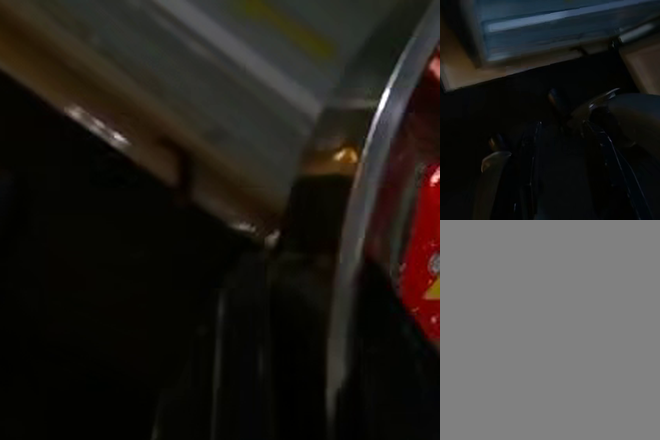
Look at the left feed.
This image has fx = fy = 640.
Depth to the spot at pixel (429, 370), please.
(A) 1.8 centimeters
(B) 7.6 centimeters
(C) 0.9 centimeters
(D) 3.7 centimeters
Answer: B
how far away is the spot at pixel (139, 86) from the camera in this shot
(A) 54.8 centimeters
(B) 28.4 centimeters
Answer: A
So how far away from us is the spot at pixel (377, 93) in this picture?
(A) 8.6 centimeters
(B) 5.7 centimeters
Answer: A
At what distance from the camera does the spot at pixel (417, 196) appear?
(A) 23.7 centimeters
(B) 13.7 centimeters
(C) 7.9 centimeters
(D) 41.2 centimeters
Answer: B
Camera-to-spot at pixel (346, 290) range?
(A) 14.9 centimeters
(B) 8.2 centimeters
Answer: B
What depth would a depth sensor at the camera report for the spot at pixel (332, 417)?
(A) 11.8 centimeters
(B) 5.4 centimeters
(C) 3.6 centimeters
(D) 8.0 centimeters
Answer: D
